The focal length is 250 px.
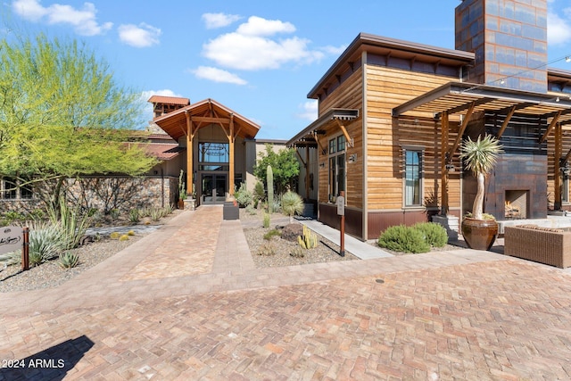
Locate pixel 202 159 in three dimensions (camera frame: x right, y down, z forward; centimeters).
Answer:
(-782, -296, 2328)

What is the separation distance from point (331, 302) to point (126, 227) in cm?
1128

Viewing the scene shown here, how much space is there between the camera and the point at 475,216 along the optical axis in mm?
7836

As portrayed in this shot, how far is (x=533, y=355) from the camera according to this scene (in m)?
2.91

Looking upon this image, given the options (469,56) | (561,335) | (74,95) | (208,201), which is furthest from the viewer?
(208,201)

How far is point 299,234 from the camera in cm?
910

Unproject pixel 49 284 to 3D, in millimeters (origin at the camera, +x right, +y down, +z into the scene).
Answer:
(-4830, 1917, 5027)

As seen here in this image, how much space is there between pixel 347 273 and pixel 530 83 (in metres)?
11.2

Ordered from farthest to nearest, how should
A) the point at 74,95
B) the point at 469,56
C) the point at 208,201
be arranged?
the point at 208,201 > the point at 469,56 > the point at 74,95

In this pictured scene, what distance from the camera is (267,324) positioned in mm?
3555

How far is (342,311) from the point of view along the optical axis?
3891mm

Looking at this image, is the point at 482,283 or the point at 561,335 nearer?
the point at 561,335

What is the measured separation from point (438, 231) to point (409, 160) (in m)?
2.79

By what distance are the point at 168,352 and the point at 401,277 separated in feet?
15.3

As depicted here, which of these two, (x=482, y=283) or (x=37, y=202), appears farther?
(x=37, y=202)

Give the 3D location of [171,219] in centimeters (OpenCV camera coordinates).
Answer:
(-655, 170, 1415)

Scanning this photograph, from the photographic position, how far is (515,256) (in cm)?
689

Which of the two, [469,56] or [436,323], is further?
[469,56]

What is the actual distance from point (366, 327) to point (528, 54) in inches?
508

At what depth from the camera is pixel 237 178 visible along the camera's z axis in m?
24.2

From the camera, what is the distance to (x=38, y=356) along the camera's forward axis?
2920 mm

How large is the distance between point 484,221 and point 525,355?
5820 millimetres

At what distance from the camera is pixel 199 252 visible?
752 cm
